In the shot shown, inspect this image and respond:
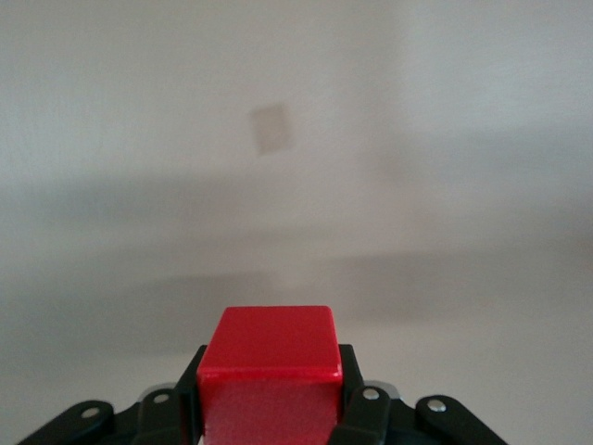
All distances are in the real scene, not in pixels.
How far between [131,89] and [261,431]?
0.201m

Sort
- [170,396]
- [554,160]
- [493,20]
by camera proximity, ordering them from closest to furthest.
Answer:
1. [170,396]
2. [493,20]
3. [554,160]

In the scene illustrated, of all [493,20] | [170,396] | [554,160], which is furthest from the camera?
[554,160]

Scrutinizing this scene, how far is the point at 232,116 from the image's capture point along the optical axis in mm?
224

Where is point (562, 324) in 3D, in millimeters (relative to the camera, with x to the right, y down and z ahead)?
(203, 75, 275)

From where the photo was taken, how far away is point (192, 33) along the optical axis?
21.1 centimetres

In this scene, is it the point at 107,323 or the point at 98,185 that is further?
the point at 107,323

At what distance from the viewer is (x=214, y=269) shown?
245 millimetres

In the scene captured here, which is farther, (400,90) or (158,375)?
(158,375)

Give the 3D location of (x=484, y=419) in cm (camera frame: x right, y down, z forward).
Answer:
(15.0, 15.7, 28.9)

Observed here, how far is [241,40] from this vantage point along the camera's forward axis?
0.702ft

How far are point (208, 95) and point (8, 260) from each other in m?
0.171

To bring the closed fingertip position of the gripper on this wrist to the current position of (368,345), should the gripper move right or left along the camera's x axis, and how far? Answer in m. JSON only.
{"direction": "right", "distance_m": 0.062}

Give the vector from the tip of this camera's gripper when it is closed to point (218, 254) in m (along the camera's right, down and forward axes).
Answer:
(-0.045, -0.043, 0.079)

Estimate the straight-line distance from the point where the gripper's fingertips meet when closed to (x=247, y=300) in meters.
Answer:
0.092

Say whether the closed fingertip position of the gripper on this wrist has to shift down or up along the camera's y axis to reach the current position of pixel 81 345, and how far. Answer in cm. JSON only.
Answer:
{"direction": "down", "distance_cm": 2.1}

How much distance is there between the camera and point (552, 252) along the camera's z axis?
0.855ft

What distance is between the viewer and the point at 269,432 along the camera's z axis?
0.395 feet

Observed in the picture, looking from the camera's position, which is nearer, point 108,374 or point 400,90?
point 400,90

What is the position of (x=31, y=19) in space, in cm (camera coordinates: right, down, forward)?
(-15.3, -11.8, 20.4)

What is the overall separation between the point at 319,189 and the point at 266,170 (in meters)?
0.037

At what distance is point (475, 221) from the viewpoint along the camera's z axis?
251 millimetres

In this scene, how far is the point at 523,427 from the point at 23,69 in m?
0.441

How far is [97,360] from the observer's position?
10.01 inches

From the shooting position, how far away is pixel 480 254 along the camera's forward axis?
0.842ft

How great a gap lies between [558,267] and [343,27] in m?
0.229

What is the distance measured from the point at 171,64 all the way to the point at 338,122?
0.352 feet
